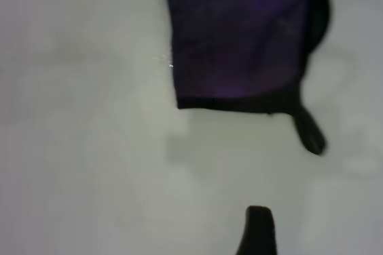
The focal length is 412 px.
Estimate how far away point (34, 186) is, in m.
0.33
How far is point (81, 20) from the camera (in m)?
0.32
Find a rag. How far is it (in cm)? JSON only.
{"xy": [241, 24], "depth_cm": 32.1}
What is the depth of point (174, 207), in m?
0.34
